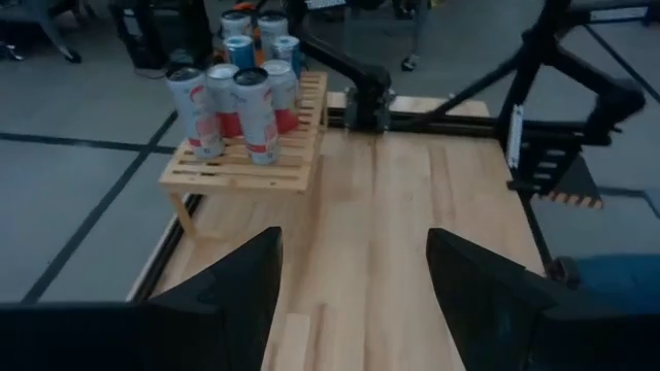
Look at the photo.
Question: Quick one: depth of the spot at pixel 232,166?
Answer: Somewhere near 0.58 metres.

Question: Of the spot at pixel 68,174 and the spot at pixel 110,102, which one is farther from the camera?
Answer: The spot at pixel 110,102 is farther.

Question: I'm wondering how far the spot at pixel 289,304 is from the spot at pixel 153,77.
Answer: It comes to 2.98 metres.

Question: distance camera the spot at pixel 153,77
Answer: The camera is 2.89 metres from the spot at pixel 153,77.

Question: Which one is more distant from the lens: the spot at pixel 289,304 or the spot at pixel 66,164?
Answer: Probably the spot at pixel 66,164.

